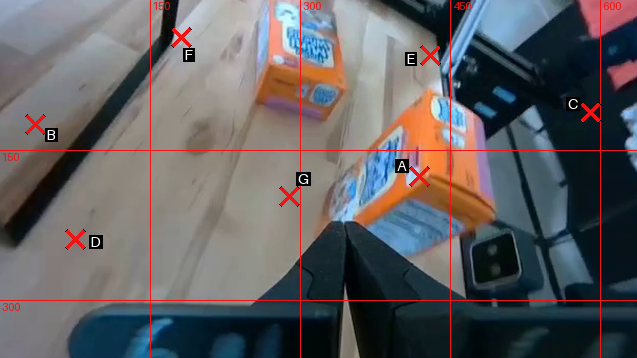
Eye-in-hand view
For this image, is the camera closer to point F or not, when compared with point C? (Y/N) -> Y
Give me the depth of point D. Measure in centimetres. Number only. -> 18.3
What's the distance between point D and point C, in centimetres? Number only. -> 294.1
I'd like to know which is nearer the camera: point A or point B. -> point A
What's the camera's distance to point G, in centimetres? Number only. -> 26.1
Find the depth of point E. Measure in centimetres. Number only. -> 51.8
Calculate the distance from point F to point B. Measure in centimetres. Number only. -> 14.3
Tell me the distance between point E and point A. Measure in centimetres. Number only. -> 42.7
